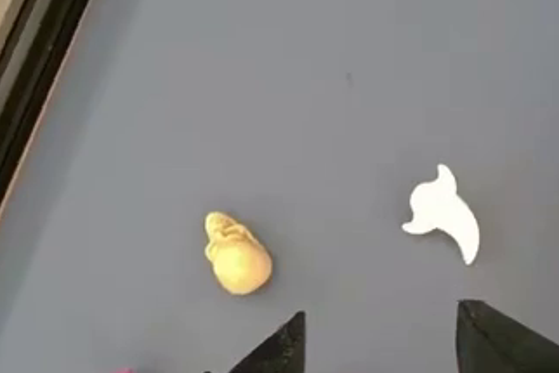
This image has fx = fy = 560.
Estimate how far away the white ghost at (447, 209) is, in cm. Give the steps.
Real size ≈ 2.5 cm
Edges: (414, 192), (478, 226)
Apparent size = √((478 - 414)² + (226 - 192)²) = 72 px
Distance = focal length × real size / apparent size = 560 × 2.5 / 72 = 19.4 cm
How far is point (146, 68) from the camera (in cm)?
24.2
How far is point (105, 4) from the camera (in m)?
0.254
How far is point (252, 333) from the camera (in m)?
0.210
